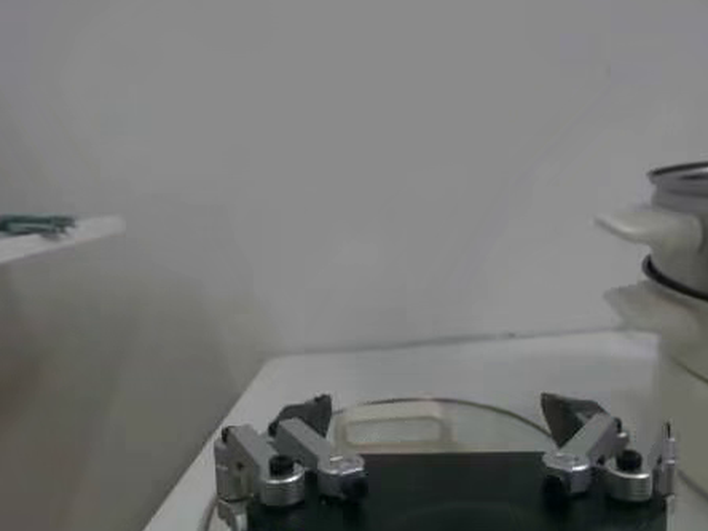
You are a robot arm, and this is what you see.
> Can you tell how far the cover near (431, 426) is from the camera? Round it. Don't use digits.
Thirty-nine centimetres
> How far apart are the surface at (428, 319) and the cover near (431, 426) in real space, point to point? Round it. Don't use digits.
Thirty-one centimetres
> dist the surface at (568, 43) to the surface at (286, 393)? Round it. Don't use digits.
Fifty-two centimetres
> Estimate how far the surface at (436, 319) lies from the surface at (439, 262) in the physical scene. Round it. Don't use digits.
Eight centimetres
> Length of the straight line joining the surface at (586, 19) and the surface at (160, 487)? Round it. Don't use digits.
Eighty-five centimetres
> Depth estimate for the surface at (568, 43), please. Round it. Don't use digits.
Fifty-nine centimetres
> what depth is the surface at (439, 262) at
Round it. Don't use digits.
Sixty-seven centimetres
